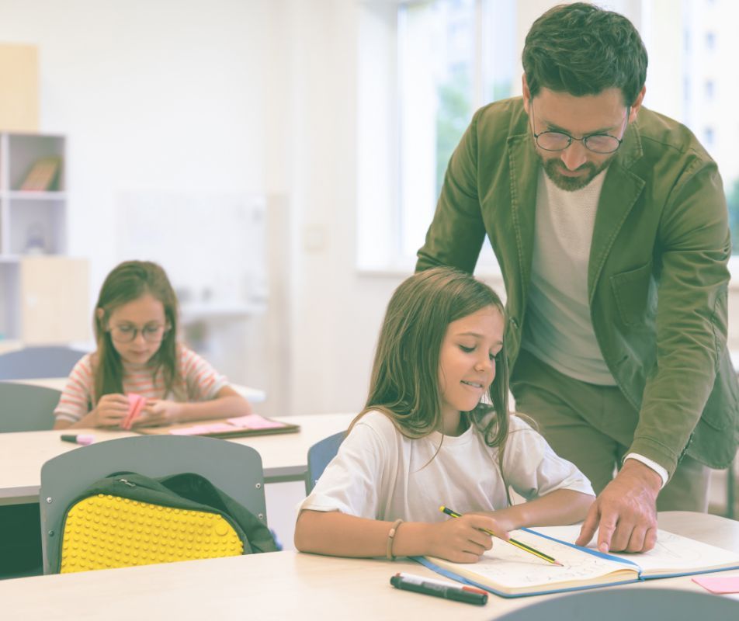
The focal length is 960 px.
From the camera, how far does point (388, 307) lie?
165 centimetres

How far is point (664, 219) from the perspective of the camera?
166 centimetres

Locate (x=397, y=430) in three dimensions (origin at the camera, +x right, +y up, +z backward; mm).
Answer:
(44, -191, -1521)

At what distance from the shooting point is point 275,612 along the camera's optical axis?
1.11 m

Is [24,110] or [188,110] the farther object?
[188,110]

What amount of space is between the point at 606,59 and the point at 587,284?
18.3 inches

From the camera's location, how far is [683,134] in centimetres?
170

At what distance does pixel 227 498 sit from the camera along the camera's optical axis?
1602mm

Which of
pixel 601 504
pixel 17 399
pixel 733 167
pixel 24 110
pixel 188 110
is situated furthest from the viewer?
pixel 188 110

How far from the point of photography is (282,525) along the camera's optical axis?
8.65 feet

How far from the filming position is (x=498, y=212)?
71.2 inches

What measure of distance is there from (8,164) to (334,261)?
6.36ft

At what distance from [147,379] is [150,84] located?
360 centimetres

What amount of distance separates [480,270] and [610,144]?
3.43m

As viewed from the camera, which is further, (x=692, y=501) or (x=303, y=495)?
(x=303, y=495)

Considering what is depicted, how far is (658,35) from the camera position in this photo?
13.4 ft

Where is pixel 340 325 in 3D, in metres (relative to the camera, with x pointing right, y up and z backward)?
(-0.18, -0.09, -5.82)

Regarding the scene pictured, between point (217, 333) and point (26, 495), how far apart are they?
12.3ft

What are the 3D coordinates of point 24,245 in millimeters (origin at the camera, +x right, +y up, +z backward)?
(-1923, 361, -5328)

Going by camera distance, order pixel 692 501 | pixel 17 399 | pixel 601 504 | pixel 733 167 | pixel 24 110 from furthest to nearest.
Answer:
pixel 24 110 → pixel 733 167 → pixel 17 399 → pixel 692 501 → pixel 601 504

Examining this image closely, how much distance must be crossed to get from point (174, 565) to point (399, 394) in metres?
0.47

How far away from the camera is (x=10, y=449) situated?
2182 millimetres

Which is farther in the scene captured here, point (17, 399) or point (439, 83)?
point (439, 83)
